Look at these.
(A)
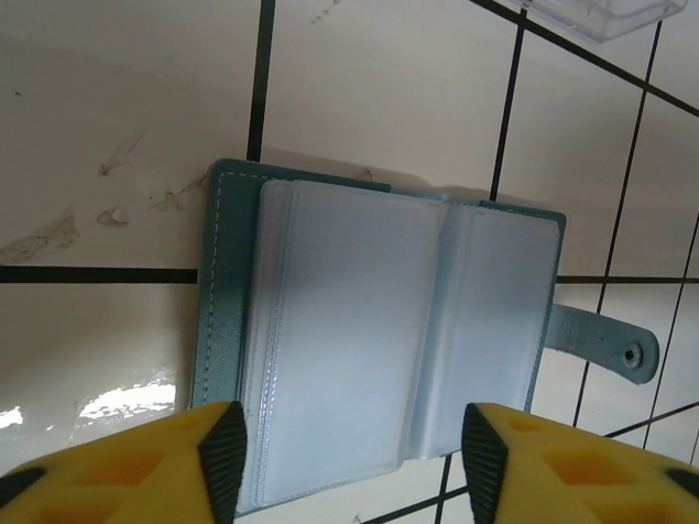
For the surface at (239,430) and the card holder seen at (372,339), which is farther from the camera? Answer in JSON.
{"estimate": "card holder seen at (372,339)"}
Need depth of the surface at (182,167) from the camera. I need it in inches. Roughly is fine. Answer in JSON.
{"estimate_in": 4}
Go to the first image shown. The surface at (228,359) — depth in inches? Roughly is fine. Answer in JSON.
{"estimate_in": 5}
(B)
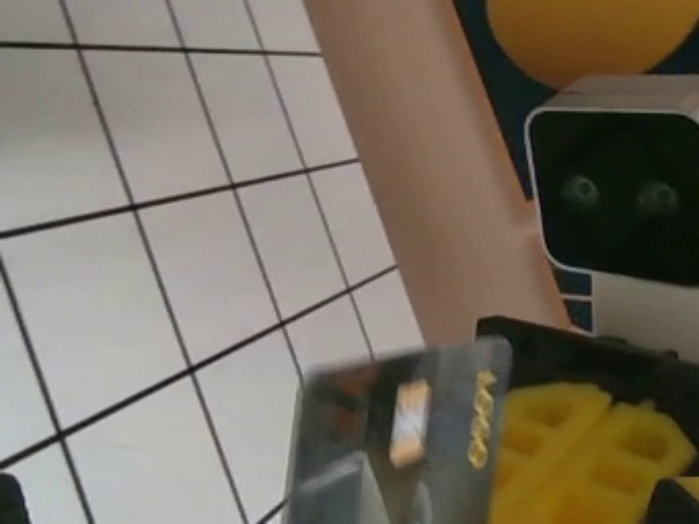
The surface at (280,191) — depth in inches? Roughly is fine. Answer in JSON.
{"estimate_in": 24}
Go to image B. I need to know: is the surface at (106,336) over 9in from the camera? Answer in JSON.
{"estimate": true}
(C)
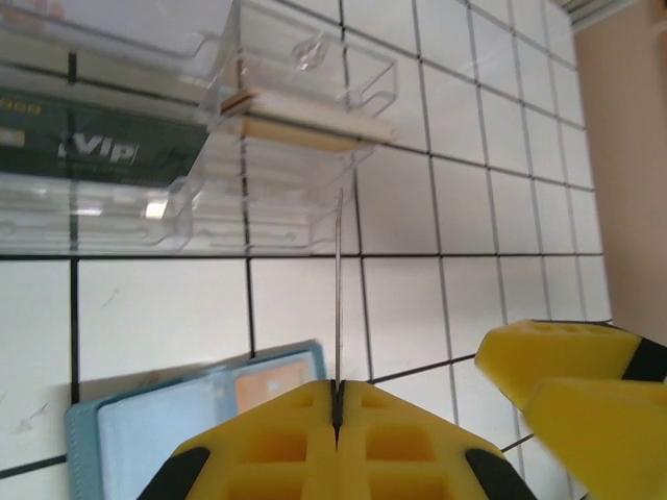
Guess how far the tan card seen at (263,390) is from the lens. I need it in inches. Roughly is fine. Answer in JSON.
{"estimate_in": 10}
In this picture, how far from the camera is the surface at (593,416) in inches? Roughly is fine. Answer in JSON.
{"estimate_in": 4}
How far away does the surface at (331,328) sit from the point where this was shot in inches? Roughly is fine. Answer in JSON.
{"estimate_in": 12}
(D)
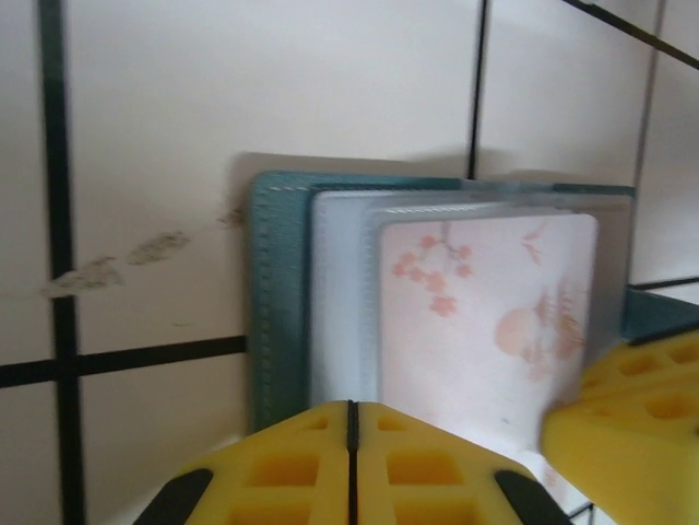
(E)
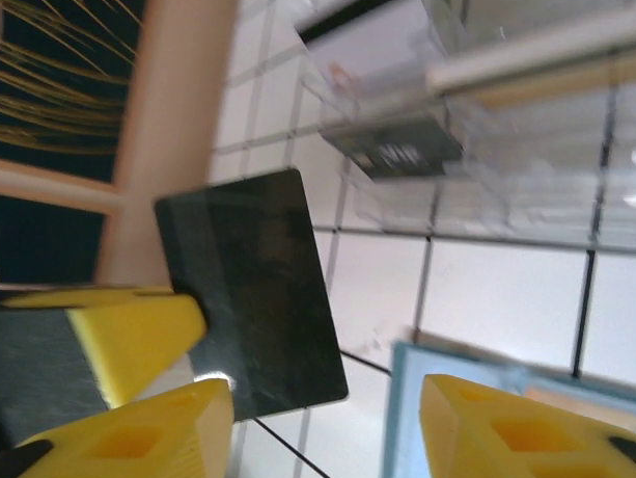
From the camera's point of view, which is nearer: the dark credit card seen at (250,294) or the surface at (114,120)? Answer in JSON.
{"estimate": "dark credit card seen at (250,294)"}
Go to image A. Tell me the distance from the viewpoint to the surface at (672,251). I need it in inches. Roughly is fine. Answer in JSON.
{"estimate_in": 11}
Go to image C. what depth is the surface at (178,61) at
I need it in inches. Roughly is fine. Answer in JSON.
{"estimate_in": 7}
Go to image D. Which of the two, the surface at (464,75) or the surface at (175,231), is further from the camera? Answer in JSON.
{"estimate": "surface at (464,75)"}
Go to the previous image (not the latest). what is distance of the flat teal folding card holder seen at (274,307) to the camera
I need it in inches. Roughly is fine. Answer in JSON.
{"estimate_in": 4}
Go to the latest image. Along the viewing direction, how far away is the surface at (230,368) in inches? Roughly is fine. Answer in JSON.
{"estimate_in": 6}
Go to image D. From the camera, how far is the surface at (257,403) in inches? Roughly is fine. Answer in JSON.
{"estimate_in": 4}
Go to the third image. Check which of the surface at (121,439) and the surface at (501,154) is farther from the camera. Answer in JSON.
{"estimate": "surface at (501,154)"}
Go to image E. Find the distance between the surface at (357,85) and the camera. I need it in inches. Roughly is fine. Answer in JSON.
{"estimate_in": 10}
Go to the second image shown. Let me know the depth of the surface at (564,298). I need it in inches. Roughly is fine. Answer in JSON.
{"estimate_in": 29}
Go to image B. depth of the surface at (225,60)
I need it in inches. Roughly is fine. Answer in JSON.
{"estimate_in": 23}
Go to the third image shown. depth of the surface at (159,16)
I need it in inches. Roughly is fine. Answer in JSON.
{"estimate_in": 7}
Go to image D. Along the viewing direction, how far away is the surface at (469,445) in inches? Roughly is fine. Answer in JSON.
{"estimate_in": 3}
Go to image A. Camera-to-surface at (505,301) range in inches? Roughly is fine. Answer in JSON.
{"estimate_in": 7}
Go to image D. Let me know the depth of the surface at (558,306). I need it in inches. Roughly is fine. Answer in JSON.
{"estimate_in": 4}
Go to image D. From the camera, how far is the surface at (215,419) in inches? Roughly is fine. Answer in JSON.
{"estimate_in": 4}
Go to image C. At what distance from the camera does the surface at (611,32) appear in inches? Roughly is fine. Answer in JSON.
{"estimate_in": 27}
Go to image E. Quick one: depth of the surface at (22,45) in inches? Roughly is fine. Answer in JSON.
{"estimate_in": 21}
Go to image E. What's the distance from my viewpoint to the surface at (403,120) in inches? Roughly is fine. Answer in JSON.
{"estimate_in": 9}
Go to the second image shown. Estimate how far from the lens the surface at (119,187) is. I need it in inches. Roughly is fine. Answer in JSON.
{"estimate_in": 18}
